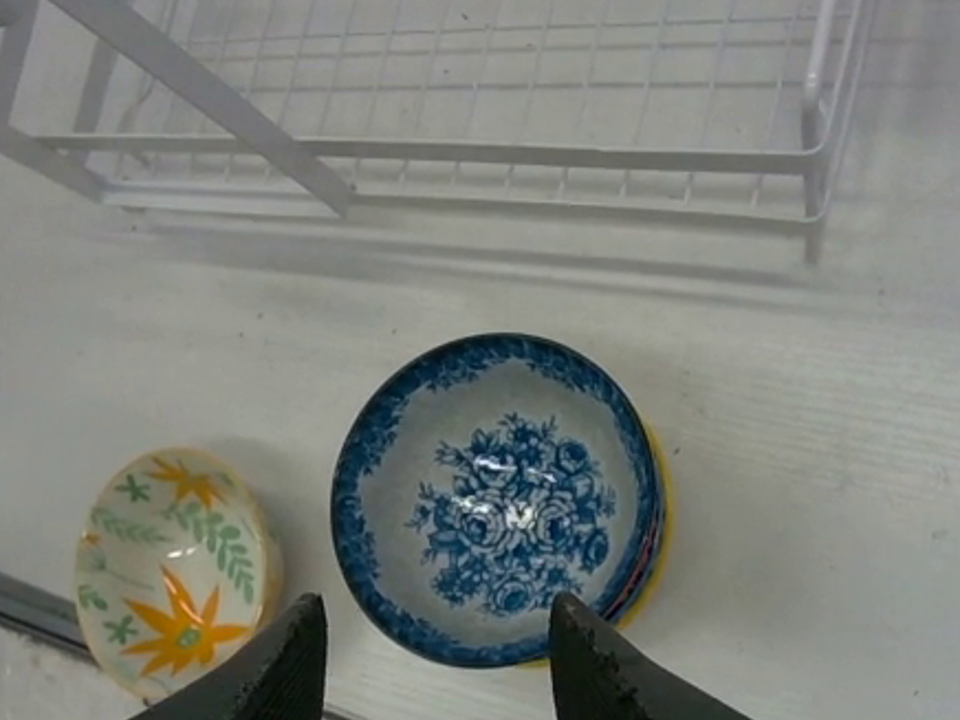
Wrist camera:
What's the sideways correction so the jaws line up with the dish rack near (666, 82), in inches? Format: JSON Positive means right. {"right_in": 4.0}
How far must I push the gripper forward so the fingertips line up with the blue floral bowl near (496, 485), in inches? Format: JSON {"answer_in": 5.2}
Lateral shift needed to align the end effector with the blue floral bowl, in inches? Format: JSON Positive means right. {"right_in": 0.8}
